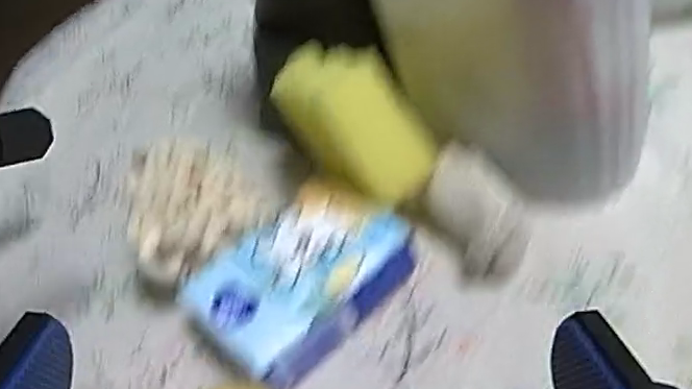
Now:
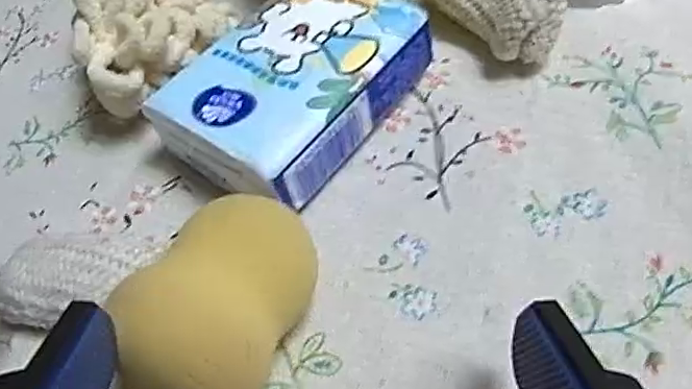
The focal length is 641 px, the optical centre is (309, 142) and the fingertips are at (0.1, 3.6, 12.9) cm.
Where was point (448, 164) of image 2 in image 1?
[412, 362]
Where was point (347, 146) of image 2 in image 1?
[331, 342]
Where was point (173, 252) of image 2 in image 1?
out of view
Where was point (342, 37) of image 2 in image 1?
[333, 253]
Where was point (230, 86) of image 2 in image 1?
[239, 293]
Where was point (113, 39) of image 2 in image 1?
[158, 229]
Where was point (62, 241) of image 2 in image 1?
[110, 388]
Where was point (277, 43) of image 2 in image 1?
[282, 254]
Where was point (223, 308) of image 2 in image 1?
out of view
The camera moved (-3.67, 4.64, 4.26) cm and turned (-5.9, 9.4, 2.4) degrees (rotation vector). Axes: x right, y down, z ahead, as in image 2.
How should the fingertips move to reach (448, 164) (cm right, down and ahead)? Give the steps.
Same point in image 1: (412, 362)
Lens distortion: small
Corrected for the turn = (412, 362) rotated by (5.9, -9.4, -2.4) degrees = (312, 286)
Shift in x = 312 - 448 = -136 px
Pixels from centre = 312 - 309 = 3 px
Depth = (focal length * move right - pixels from centre * move ahead) / shift = (641 * (-3.67) - 3 * 4.26) / (-136) = (-2352.47 - 12.78) / (-136) = -2365.25 / (-136) = 17.4 cm
Right of the camera = (x - centre x) * depth / focal length = (448 - 309) * 17.4 / 641 = 3.8 cm
Down from the camera = (y - centre y) * depth / focal length = (164 - 142) * 17.4 / 641 = 0.6 cm
Offset = (right, down, depth) - fingertips = (3.8, 0.6, 17.4) - (0.1, 3.6, 12.9) = (3.7, -3.0, 4.5) cm
Would the fingertips close on that exact spot? no
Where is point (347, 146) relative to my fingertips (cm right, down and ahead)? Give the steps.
Same point in image 1: (331, 342)
Lens distortion: small
Corrected for the turn = (331, 342) rotated by (5.9, -9.4, -2.4) degrees = (233, 274)
Shift in y = 274 - 146 = 128 px
Pixels from centre = 274 - 142 = 132 px
Depth = (focal length * move down - pixels from centre * move ahead) / shift = (641 * 4.64 - 132 * 4.26) / 128 = (2974.24 - 562.32) / 128 = 2411.92 / 128 = 18.8 cm
Right of the camera = (x - centre x) * depth / focal length = (347 - 309) * 18.8 / 641 = 1.1 cm
Down from the camera = (y - centre y) * depth / focal length = (146 - 142) * 18.8 / 641 = 0.1 cm
Offset = (right, down, depth) - fingertips = (1.1, 0.1, 18.8) - (0.1, 3.6, 12.9) = (1.0, -3.5, 5.9) cm
Would the fingertips close on that exact spot? no
